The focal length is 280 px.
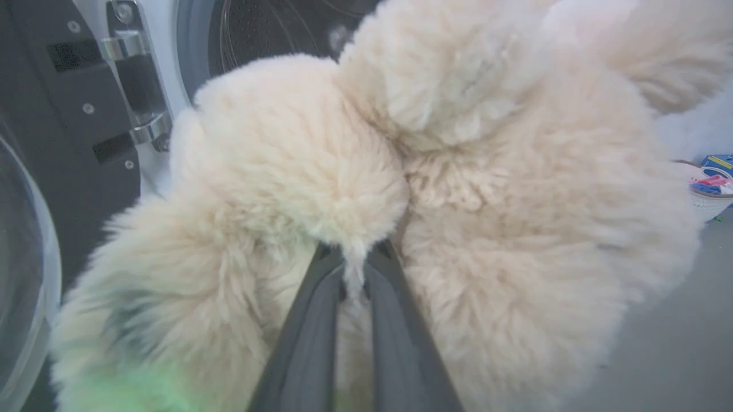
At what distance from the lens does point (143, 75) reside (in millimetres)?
253

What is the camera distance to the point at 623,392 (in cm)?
49.8

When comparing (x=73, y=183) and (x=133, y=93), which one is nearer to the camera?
(x=73, y=183)

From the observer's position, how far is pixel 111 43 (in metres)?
0.222

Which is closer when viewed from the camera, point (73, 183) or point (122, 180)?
point (73, 183)

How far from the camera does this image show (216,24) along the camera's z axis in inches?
10.00

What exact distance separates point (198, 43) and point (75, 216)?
177 mm

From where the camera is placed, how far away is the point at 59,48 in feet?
0.608

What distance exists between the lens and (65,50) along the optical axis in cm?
18.9

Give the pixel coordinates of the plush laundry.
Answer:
[487, 229]

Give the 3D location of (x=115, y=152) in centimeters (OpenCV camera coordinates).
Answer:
(-21.8, -4.2, 24.1)

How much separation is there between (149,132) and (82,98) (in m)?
0.071

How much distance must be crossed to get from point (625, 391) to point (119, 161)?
0.863 m

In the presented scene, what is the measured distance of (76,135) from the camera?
20.8 centimetres

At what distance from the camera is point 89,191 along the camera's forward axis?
0.223m

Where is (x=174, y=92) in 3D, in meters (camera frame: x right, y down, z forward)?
(-0.183, -0.105, 0.269)

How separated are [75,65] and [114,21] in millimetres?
56
